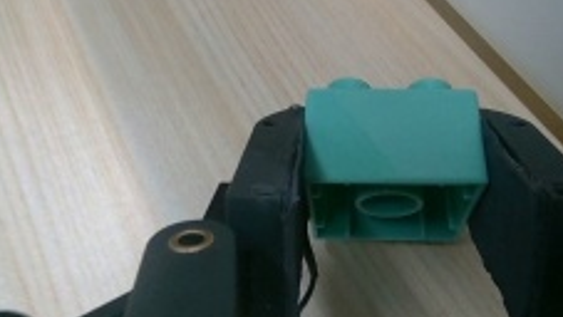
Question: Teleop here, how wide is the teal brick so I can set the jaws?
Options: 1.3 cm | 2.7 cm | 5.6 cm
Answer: 2.7 cm

